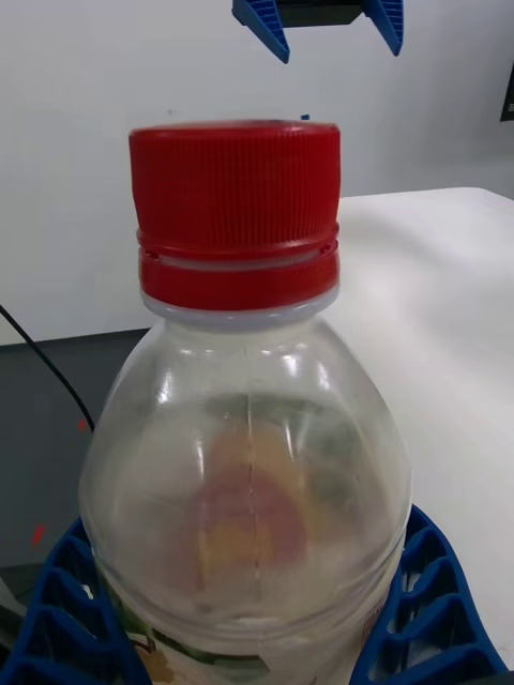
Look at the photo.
measured depth of the point at 411,422 = 1.0 ft
depth at the point at 384,157 = 5.5 ft
camera range to the point at 353,262 = 1.9 ft
the point at 303,118 range from camera = 5.2 ft
